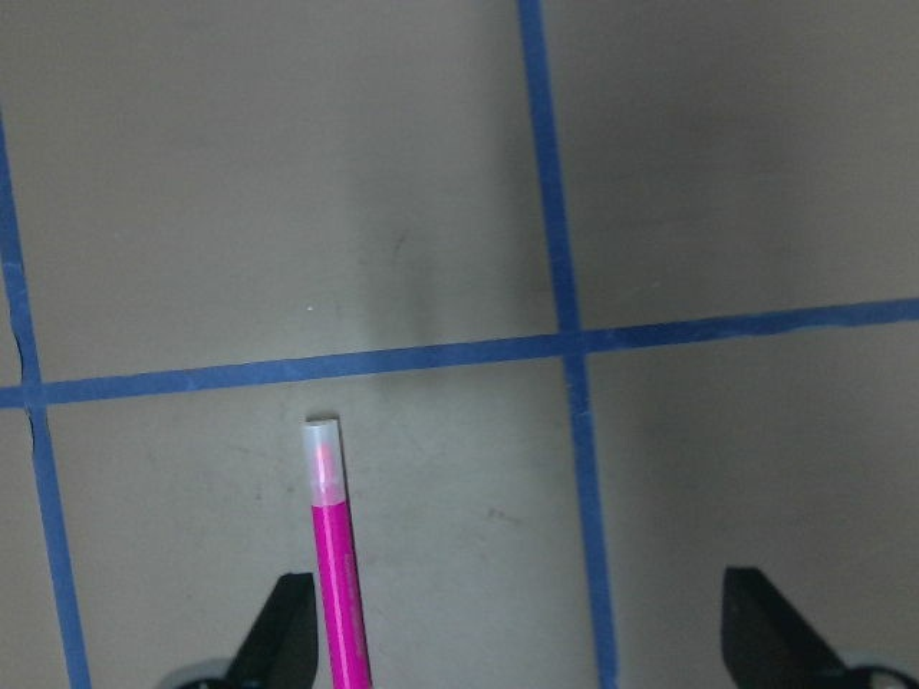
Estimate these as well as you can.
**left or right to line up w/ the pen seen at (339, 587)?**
Left

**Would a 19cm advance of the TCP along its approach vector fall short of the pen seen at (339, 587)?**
Nope

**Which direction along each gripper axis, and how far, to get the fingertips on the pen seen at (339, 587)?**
Left by 6.6cm, down by 5.9cm, forward by 11.8cm

